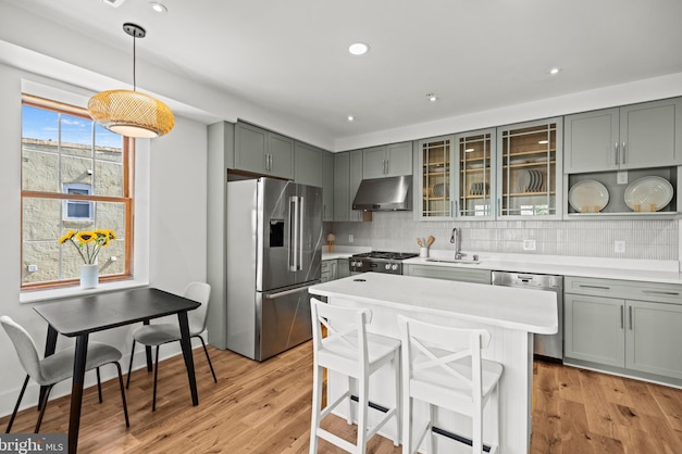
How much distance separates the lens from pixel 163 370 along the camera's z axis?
2979 mm

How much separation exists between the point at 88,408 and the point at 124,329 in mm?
707

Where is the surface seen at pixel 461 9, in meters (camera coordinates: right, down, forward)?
(0.76, -1.37, 2.06)

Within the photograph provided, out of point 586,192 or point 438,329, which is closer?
point 438,329

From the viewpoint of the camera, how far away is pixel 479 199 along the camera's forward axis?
3950mm

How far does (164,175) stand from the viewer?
10.5 ft

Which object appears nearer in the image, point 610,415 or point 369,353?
point 369,353

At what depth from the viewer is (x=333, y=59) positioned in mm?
2693

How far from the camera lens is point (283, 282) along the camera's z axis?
11.2ft

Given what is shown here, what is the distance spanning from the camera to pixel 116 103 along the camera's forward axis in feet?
6.11

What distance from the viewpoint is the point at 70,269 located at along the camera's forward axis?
2.79 metres

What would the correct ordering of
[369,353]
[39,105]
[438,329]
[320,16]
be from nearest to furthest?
[438,329], [369,353], [320,16], [39,105]

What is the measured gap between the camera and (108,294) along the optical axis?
272 centimetres

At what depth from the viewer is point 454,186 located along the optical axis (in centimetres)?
409

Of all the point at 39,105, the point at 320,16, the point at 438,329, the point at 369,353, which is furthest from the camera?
the point at 39,105

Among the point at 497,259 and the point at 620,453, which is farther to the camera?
the point at 497,259

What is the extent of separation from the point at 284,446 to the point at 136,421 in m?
1.07

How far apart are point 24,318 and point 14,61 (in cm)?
183

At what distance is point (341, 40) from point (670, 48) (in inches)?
99.3

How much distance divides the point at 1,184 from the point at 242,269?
1.88 metres

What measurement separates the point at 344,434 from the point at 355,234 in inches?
137

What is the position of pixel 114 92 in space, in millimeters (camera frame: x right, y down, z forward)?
(-1303, -773, 1875)

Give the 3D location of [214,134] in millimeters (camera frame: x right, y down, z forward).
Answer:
(-1361, -1002, 3515)
